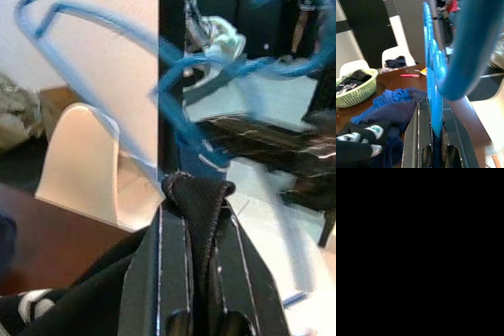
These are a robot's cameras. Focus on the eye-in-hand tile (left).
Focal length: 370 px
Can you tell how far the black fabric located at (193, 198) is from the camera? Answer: about 8.4 centimeters
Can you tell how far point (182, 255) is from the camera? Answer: about 7.0 centimeters
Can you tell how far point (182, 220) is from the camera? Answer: about 7.9 centimeters
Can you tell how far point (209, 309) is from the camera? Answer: about 6.7 centimeters
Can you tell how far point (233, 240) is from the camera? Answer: about 7.4 centimeters
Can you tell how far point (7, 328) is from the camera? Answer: about 28.3 centimeters
